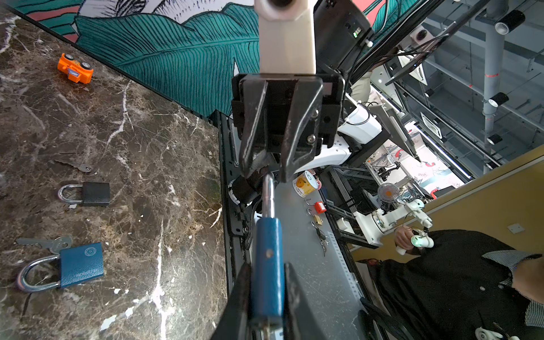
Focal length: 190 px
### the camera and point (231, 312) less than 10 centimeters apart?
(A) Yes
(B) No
A

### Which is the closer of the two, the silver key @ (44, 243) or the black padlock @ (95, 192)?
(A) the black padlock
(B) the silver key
B

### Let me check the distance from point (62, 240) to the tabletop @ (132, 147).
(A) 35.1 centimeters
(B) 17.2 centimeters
B

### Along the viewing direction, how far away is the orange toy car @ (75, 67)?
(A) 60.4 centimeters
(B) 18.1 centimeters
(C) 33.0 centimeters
C

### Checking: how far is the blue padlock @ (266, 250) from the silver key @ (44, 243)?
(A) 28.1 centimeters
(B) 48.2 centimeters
A

